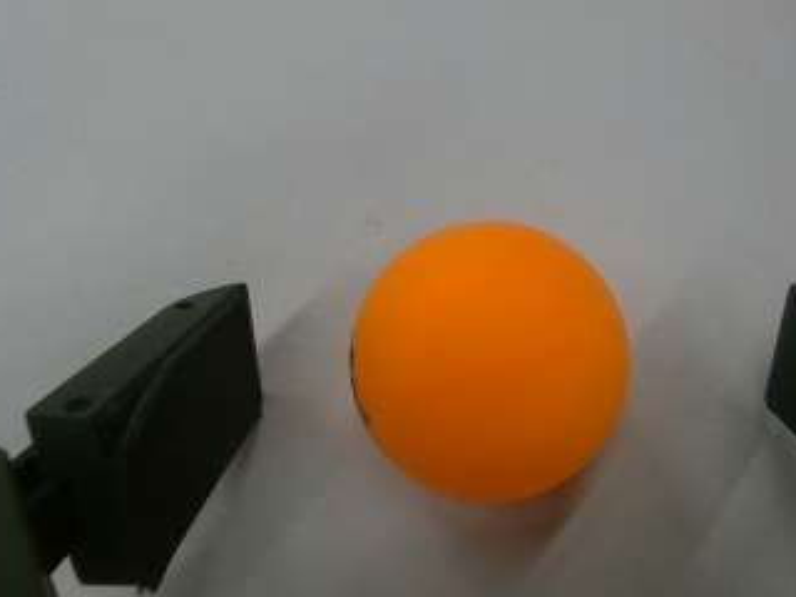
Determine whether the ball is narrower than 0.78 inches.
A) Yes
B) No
B) No
